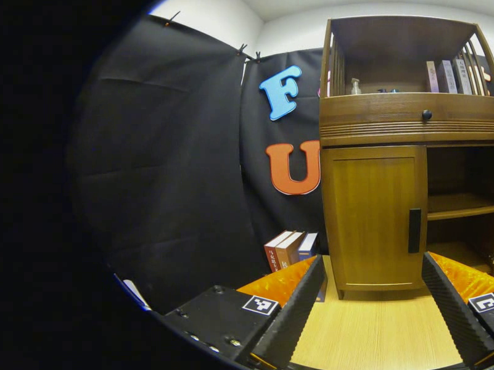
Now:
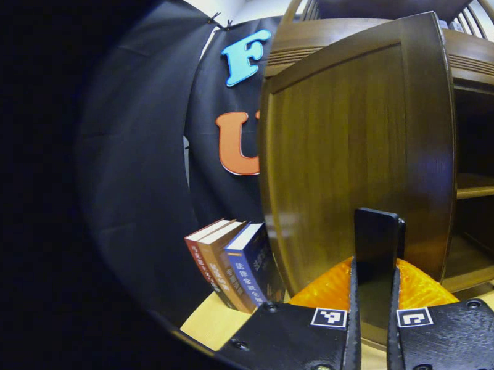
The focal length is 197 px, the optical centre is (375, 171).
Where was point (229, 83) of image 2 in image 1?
[272, 117]
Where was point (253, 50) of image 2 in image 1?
[289, 87]
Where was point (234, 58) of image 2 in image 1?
[272, 93]
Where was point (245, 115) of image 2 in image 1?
[290, 146]
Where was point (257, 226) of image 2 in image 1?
[314, 235]
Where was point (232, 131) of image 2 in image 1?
[280, 160]
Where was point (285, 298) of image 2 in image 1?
[329, 286]
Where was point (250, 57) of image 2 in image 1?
[287, 94]
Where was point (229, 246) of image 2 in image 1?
[299, 248]
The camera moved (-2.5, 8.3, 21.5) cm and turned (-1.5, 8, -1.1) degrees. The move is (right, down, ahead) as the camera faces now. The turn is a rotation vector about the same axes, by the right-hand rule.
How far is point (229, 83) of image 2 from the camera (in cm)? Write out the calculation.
Match in image 1: (272, 117)
Lens distortion: too large to triangulate
Depth: about 60.4 cm
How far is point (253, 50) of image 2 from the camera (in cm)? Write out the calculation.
Match in image 1: (289, 87)
Lens distortion: too large to triangulate
Depth: about 60.8 cm
